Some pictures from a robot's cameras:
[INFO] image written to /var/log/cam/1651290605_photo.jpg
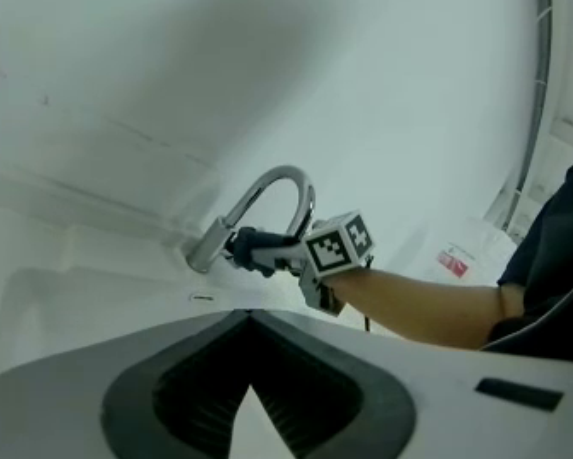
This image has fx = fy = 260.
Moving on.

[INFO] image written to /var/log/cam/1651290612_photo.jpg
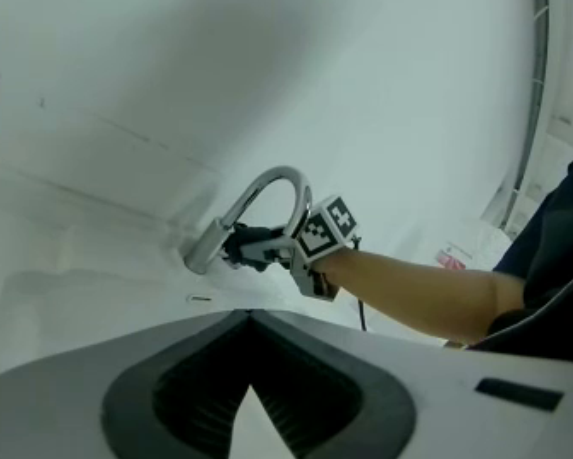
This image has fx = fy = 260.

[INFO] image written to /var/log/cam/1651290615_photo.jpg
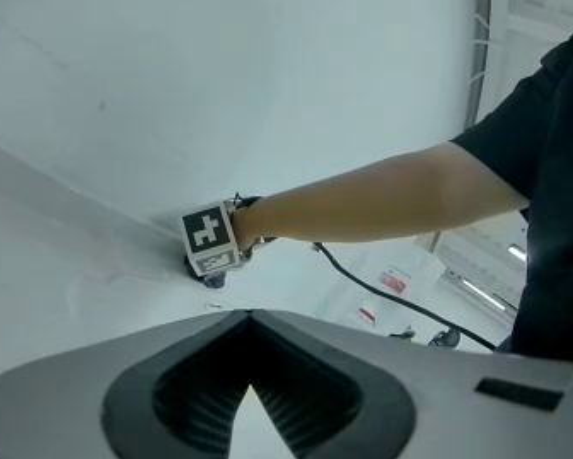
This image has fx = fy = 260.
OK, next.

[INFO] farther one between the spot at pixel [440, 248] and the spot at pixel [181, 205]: the spot at pixel [440, 248]
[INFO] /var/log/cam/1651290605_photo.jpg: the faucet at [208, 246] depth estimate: 45.7 cm
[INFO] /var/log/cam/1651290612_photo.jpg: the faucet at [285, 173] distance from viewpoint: 39.9 cm
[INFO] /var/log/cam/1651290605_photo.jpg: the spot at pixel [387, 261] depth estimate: 126.9 cm
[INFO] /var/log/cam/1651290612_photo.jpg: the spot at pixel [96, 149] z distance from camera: 30.3 cm
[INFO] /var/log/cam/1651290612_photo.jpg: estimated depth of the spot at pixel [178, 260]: 46.0 cm
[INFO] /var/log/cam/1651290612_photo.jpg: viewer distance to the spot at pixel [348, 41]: 43.4 cm
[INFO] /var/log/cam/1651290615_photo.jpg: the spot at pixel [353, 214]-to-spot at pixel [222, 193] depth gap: 20.9 cm
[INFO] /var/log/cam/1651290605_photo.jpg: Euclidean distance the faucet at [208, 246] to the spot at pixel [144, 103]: 26.7 cm
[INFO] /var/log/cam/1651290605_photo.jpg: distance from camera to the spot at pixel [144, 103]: 30.6 cm
